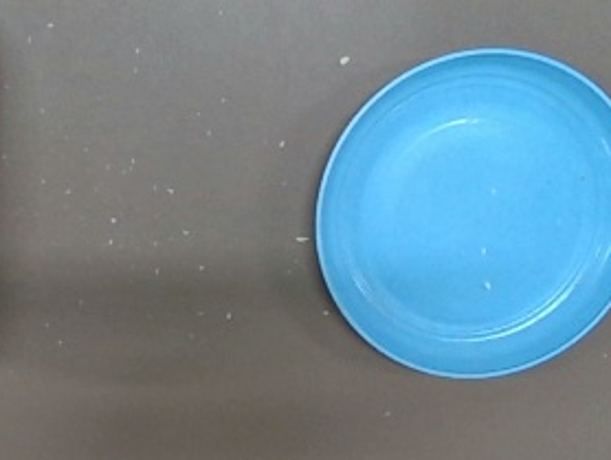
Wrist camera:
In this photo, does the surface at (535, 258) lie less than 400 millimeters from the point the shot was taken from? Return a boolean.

False

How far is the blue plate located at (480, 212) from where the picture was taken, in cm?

Somewhere near 54.6 centimeters.

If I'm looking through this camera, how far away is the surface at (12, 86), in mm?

The surface at (12, 86) sits about 513 millimeters away.

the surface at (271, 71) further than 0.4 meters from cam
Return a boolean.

True

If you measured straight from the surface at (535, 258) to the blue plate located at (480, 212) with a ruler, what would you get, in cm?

Roughly 4.6 centimeters.

